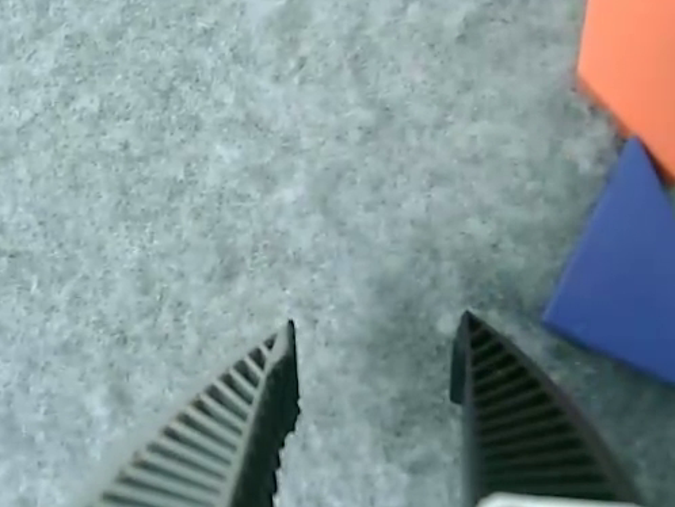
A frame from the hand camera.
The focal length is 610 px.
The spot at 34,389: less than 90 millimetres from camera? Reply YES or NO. NO
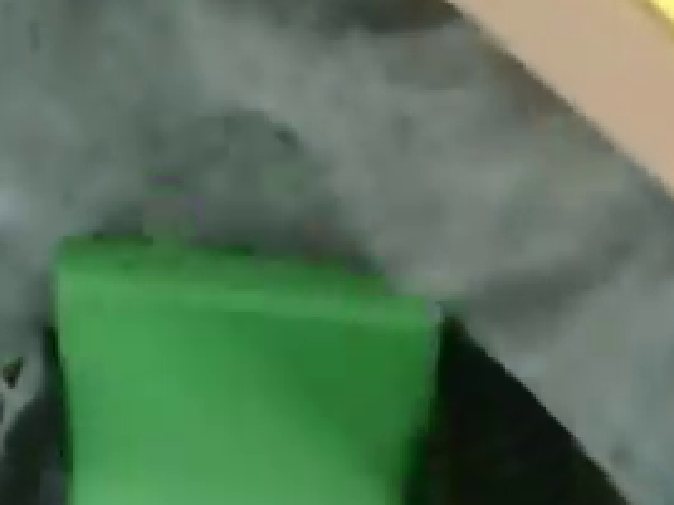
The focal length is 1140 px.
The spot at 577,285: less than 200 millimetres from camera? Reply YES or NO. YES
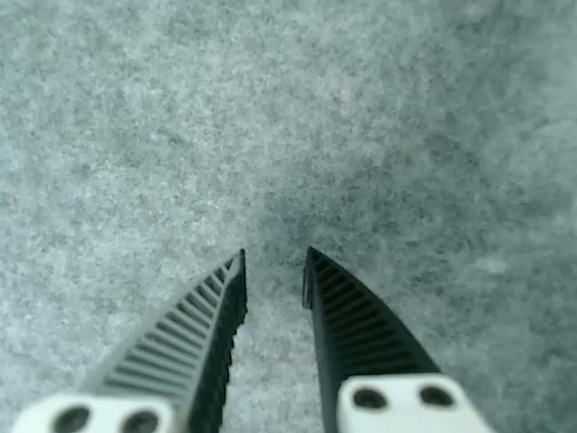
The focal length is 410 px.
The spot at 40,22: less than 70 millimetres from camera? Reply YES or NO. NO
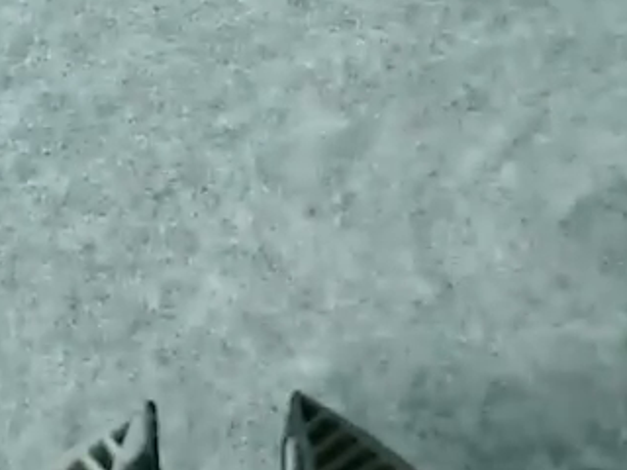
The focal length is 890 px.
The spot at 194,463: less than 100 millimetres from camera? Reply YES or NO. NO
